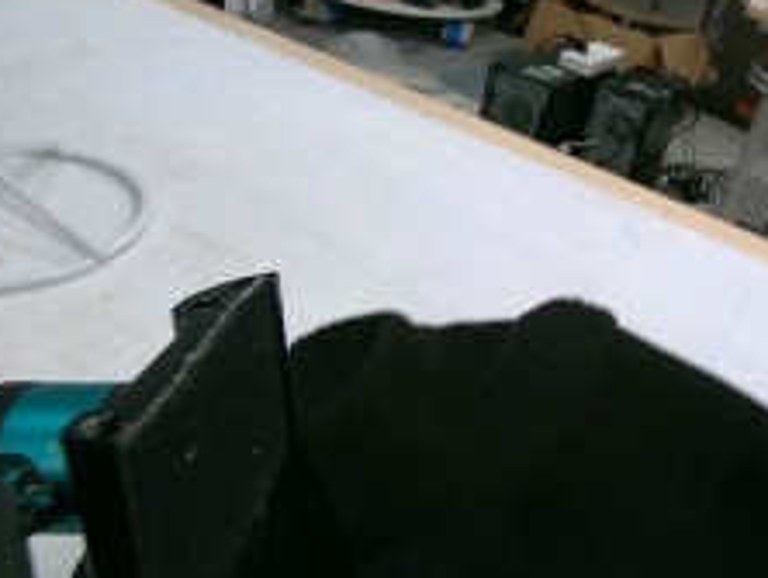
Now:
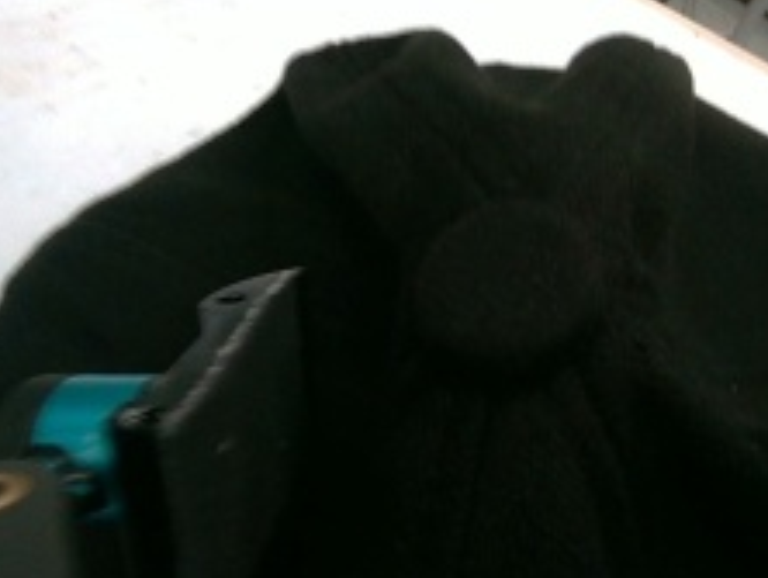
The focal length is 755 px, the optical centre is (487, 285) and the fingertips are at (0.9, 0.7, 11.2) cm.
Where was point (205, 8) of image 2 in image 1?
[231, 267]
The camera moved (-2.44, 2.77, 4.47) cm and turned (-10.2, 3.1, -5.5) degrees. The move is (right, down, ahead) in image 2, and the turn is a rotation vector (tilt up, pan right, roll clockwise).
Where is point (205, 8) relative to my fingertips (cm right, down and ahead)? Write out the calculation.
Same point in image 1: (231, 267)
Lens distortion: small
Corrected for the turn = (231, 267) rotated by (10.2, -3.1, 5.5) degrees = (187, 101)
Parallax in y = 101 - 8 = 93 px
Pixels from centre = 101 - 285 = -184 px
Depth = (focal length * move down - pixels from centre * move ahead) / parallax = (755 * 2.77 - (-184) * 4.47) / 93 = (2091.35 - (-822.48)) / 93 = 2913.83 / 93 = 31.3 cm
Right of the camera = (x - centre x) * depth / focal length = (205 - 487) * 31.3 / 755 = -11.7 cm
Down from the camera = (y - centre y) * depth / focal length = (8 - 285) * 31.3 / 755 = -11.5 cm
Offset = (right, down, depth) - fingertips = (-11.7, -11.5, 31.3) - (0.9, 0.7, 11.2) = (-12.6, -12.2, 20.1) cm
Between the fingers? no
